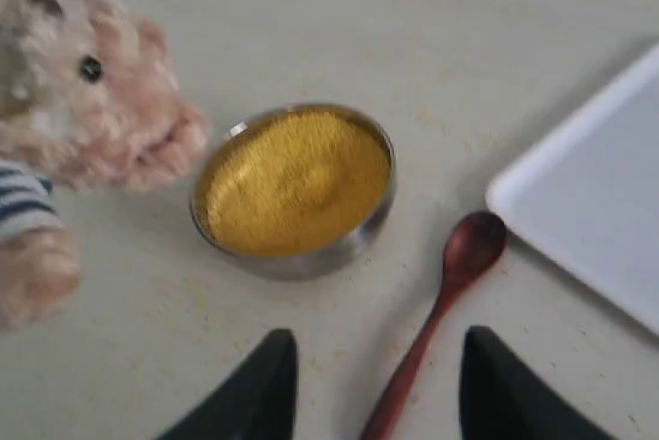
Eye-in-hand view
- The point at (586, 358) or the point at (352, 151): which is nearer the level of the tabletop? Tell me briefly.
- The point at (586, 358) is lower.
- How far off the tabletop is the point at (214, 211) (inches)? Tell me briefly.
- It's 2 in up.
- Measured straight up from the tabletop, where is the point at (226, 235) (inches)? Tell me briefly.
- It's 2 in up.
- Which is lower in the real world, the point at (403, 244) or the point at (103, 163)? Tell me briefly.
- It's the point at (403, 244).
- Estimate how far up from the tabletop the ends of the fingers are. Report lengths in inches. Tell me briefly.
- The tips are 9 in up.
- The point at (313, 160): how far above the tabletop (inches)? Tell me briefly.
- Its height is 2 in.
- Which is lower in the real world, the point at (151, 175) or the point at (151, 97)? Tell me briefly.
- The point at (151, 175) is lower.
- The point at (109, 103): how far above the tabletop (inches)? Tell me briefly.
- It's 7 in up.
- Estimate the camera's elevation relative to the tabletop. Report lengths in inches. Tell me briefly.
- It's 14 in up.
